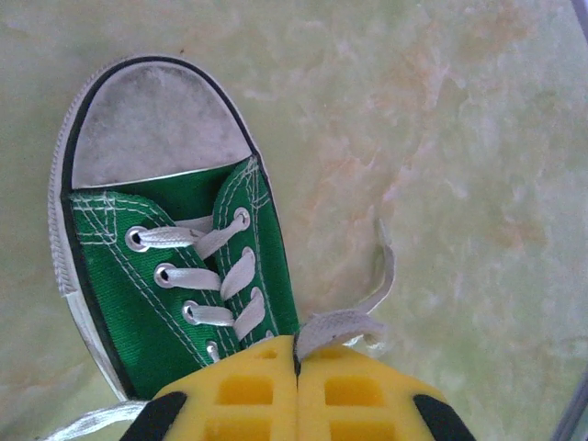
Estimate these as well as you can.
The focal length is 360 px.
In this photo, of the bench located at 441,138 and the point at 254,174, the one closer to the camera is the point at 254,174.
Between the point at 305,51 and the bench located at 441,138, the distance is one hundred twenty-five millimetres.
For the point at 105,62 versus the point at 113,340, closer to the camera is the point at 113,340.
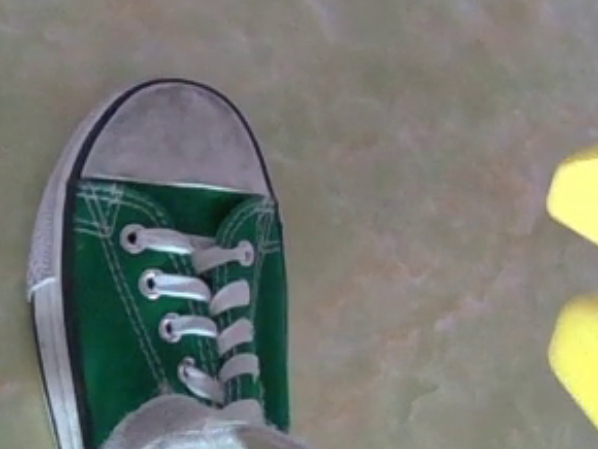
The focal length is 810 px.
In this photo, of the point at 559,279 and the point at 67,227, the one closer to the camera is the point at 67,227.
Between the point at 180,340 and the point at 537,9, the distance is three hundred eighty-one millimetres.
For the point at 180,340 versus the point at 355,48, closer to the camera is the point at 180,340.
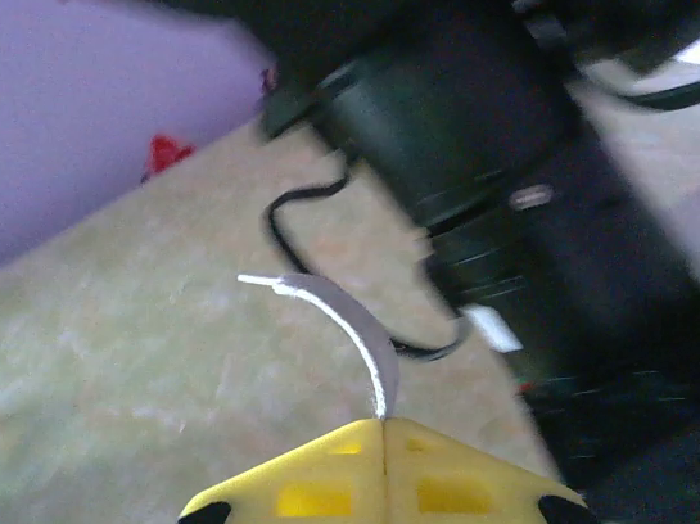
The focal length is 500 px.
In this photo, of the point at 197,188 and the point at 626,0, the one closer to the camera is the point at 626,0.
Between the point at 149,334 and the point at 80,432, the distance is eighty-one millimetres.
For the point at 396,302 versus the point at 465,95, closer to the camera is the point at 465,95.
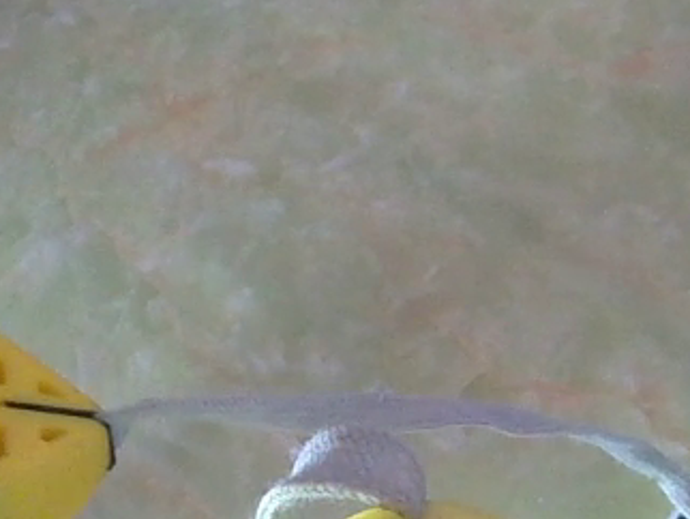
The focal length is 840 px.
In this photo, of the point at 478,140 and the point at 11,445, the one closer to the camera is the point at 11,445.
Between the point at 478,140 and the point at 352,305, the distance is seventy-nine millimetres.
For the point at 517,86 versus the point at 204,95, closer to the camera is the point at 517,86.
